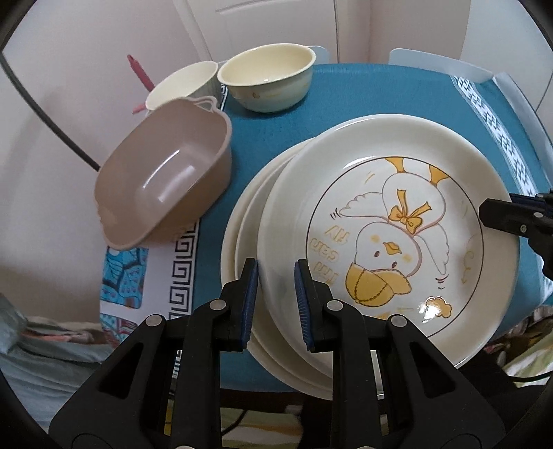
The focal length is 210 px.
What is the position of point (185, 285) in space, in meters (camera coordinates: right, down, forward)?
(-0.087, 0.067, 0.182)

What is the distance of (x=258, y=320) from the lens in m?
0.121

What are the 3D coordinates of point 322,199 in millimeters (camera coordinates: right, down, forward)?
(35, -12, 158)

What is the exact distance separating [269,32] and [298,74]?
3.514 feet

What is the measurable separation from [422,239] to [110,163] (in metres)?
0.338

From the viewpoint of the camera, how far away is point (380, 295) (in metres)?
0.130

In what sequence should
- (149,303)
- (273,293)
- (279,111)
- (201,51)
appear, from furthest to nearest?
(201,51)
(279,111)
(149,303)
(273,293)

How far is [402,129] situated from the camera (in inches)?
5.60

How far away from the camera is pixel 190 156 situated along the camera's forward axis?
0.807ft

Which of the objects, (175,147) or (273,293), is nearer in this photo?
(273,293)

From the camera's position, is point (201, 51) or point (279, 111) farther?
point (201, 51)

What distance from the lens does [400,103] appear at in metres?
0.218

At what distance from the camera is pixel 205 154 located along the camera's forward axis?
0.789 feet

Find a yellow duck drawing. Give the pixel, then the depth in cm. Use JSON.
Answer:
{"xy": [380, 242], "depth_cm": 14.5}

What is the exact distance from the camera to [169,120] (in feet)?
0.732

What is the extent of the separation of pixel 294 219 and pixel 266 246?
3.5cm

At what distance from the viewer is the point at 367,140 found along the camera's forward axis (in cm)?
15.3
